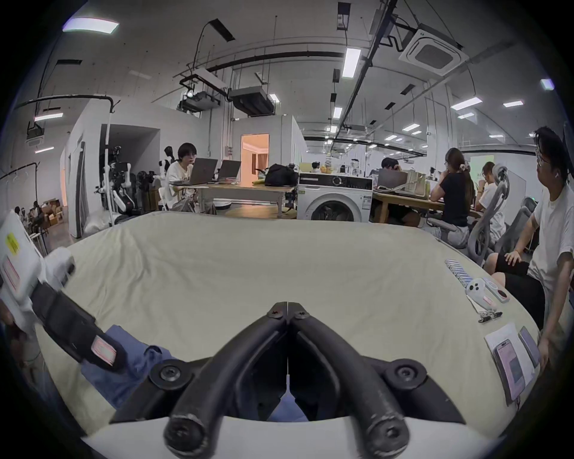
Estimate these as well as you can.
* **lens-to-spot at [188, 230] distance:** 0.726 m.
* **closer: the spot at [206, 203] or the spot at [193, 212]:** The spot at [193, 212].
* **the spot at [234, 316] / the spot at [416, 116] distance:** 8.371 m.
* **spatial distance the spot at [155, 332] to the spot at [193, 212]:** 1.021 m.
